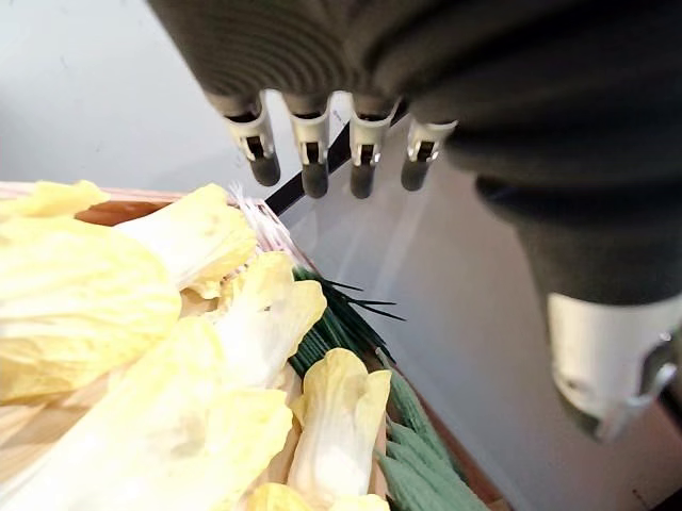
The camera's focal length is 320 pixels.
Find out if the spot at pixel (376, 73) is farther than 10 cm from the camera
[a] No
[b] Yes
[a]
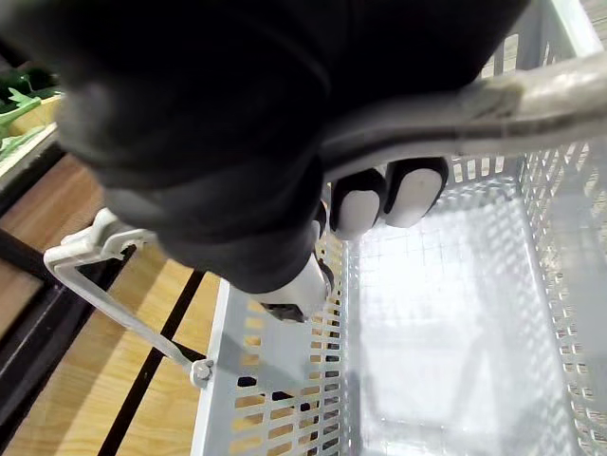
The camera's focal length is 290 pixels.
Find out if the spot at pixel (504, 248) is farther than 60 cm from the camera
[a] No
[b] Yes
[a]
